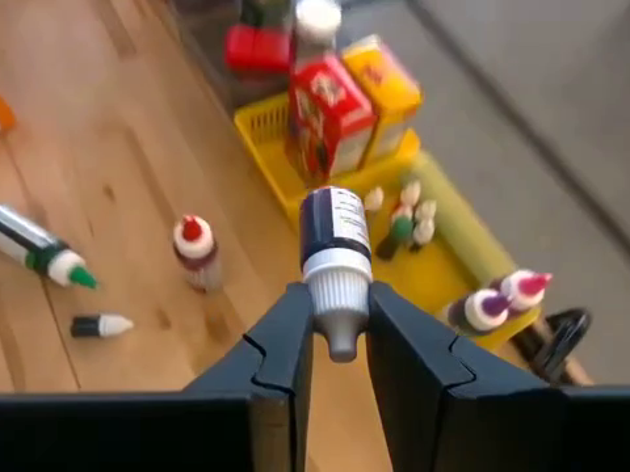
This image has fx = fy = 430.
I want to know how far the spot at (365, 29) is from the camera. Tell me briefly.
Approximately 1.802 m.
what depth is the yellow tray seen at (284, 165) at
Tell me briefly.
About 0.455 m from the camera.
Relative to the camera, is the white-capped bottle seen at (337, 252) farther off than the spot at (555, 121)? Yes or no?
No
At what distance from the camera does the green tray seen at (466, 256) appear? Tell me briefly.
0.415 m or so.
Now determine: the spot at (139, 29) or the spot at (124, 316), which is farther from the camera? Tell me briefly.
Probably the spot at (139, 29).
